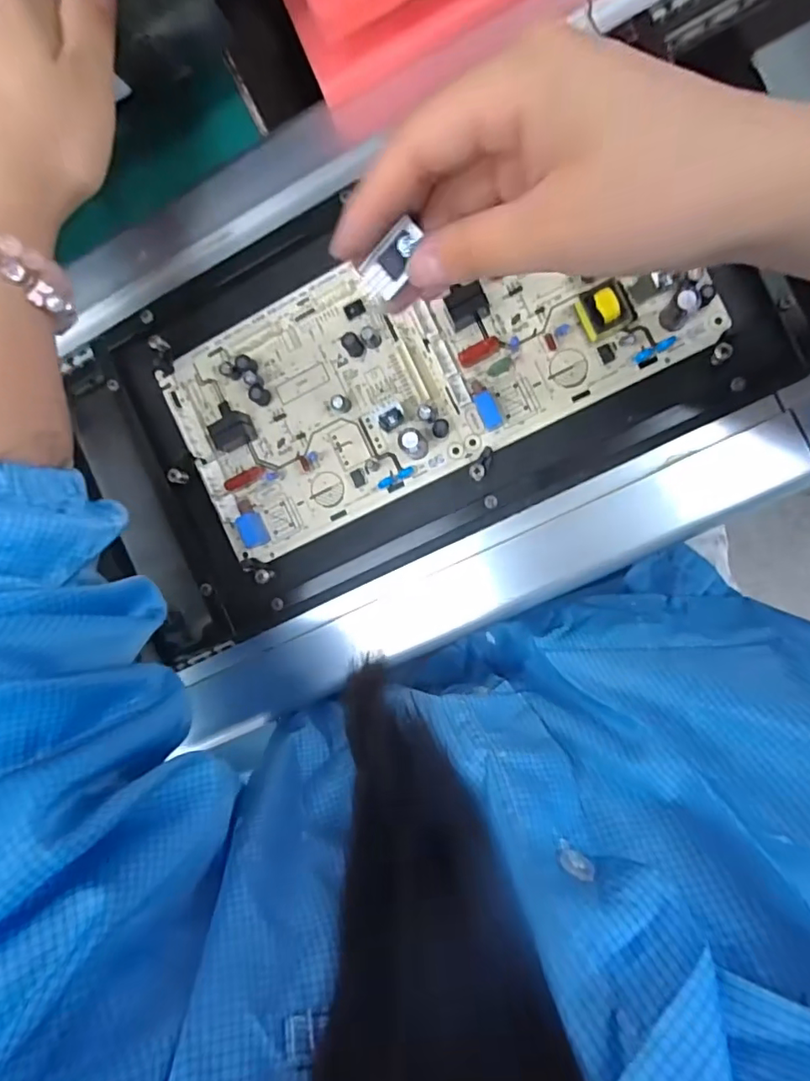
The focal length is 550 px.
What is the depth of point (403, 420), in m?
0.280
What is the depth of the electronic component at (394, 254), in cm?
20.0
